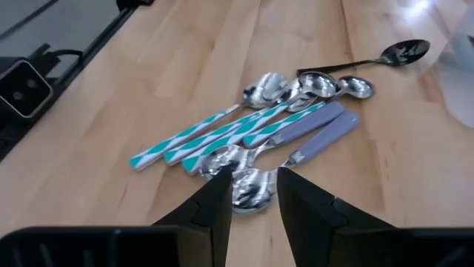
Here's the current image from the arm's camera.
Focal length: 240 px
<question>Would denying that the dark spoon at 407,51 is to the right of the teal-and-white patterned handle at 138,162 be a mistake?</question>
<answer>yes</answer>
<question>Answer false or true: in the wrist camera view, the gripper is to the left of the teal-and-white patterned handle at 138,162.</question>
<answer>false</answer>
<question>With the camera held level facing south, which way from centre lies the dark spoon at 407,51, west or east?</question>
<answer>west</answer>
